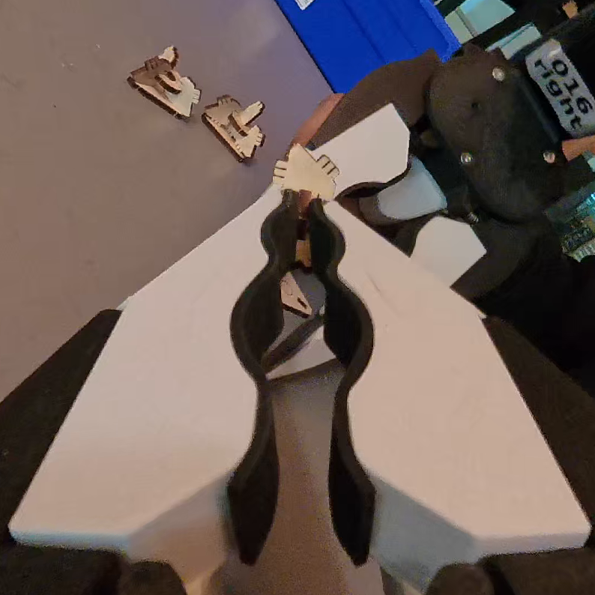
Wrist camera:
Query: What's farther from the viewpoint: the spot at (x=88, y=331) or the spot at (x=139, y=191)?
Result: spot at (x=139, y=191)
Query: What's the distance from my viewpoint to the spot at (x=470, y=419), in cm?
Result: 7.8
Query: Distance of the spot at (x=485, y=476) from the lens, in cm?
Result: 7.1
